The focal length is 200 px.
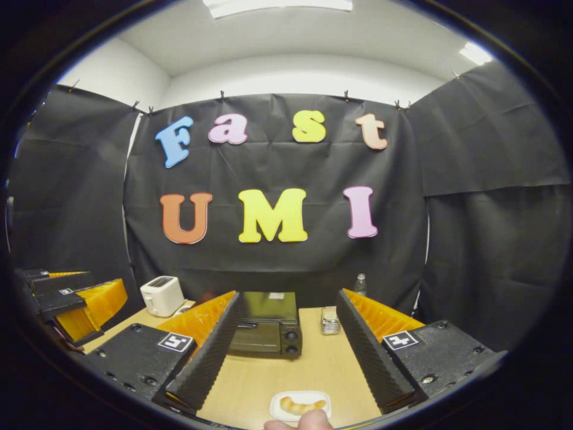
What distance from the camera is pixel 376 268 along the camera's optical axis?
957 millimetres

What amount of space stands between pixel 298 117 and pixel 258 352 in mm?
1337

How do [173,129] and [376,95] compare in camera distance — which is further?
[376,95]

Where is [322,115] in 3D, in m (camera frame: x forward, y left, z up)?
(1.066, -0.232, 0.730)

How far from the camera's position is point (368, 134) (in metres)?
1.05

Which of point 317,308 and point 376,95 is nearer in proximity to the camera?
point 317,308

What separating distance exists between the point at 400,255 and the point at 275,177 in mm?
885

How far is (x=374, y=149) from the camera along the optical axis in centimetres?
104.6

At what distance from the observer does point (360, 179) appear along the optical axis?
3.361 ft

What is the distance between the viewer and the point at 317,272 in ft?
3.12

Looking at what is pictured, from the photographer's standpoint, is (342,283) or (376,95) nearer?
(342,283)

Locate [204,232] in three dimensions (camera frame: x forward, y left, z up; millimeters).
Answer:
(923, 425, -98)

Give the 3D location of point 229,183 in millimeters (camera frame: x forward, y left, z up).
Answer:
(973, 302, 193)

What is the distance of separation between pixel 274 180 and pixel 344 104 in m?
0.83

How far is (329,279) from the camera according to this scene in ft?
3.12

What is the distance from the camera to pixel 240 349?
0.45 metres

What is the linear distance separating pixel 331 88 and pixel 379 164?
0.78 meters

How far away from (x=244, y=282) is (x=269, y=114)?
1126mm

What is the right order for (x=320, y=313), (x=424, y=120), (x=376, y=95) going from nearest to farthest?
1. (x=320, y=313)
2. (x=424, y=120)
3. (x=376, y=95)

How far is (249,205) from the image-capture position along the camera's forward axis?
39.09 inches

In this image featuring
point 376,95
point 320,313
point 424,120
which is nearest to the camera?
point 320,313

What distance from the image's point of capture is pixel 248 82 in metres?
1.04

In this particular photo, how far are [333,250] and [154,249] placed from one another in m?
1.00
